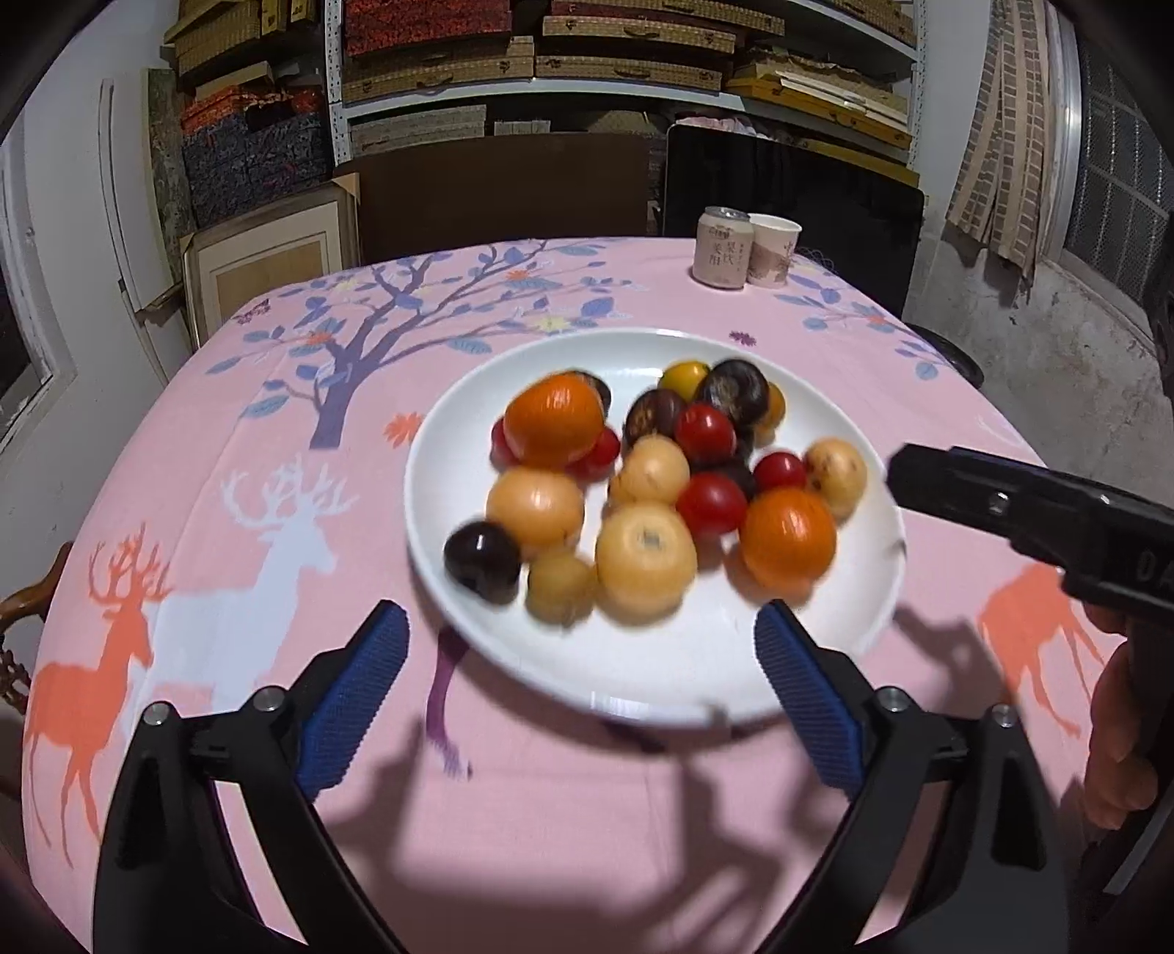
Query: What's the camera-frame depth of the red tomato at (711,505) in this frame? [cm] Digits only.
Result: 18.4
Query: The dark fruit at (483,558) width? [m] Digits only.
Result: 0.031
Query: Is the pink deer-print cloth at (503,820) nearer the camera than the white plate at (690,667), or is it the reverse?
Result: pink deer-print cloth
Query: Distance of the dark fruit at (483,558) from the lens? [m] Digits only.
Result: 0.167
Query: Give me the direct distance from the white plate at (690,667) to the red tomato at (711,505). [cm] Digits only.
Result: 6.8
